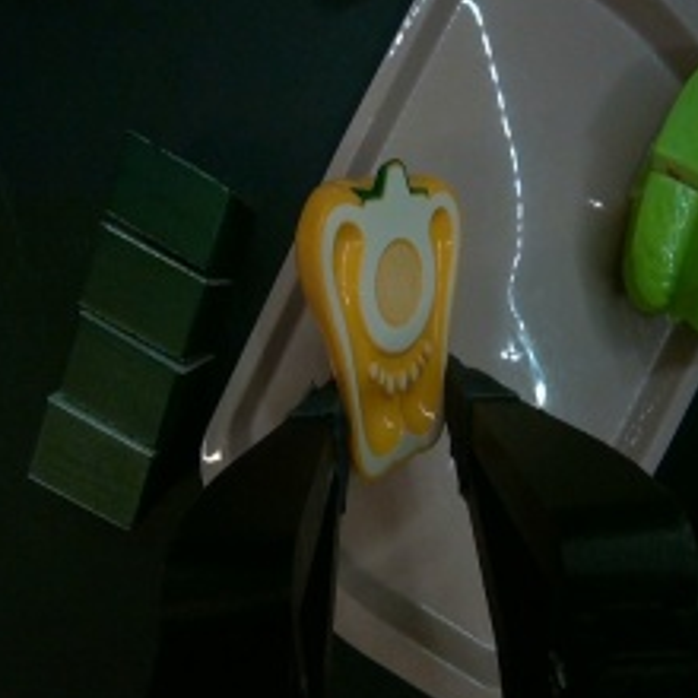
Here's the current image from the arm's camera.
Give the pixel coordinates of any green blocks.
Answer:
141,325
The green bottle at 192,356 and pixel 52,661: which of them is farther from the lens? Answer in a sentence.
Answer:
I'd need a view that shows the green bottle, and this one doesn't.
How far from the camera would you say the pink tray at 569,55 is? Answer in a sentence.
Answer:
From the lens, the pink tray at 569,55 is about 17.5 cm away.
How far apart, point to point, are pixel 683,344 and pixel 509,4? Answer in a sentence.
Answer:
Going straight from pixel 683,344 to pixel 509,4 covers 11.5 cm.
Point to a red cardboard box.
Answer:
I can't answer that: there isn't a red cardboard box in the photo.
